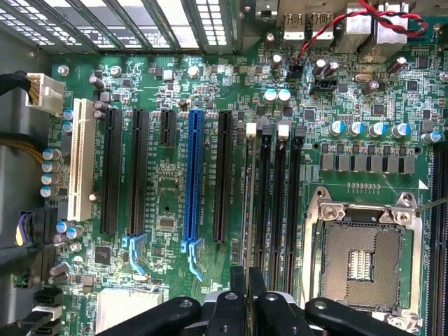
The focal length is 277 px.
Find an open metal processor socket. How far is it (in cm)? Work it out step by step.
Pixel: (357, 255)
Opposite edges: (303, 253), (422, 260)
Span in pixels = √((422 − 303)² + (260 − 253)²) = 119 px
Real span ≈ 7.8 cm
Distance from the camera = focal length × real span ÷ span in pixels = 277 × 7.8 ÷ 119 = 18.2 cm
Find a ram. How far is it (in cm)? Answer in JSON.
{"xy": [246, 210], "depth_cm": 19.3}
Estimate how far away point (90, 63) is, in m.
0.207
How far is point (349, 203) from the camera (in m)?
0.186
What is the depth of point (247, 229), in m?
0.192
